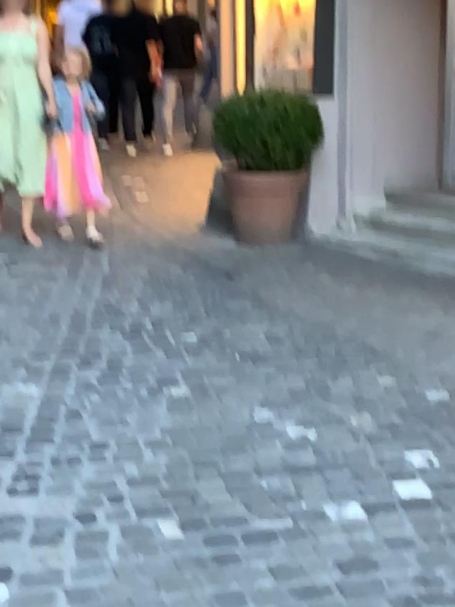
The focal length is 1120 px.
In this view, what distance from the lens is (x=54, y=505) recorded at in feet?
10.6

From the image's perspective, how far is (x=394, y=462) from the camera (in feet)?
11.6

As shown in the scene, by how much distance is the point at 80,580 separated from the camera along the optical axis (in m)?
2.78

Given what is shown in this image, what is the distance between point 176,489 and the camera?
334 centimetres

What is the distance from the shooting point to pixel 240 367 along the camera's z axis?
14.6 feet

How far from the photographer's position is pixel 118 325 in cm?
484
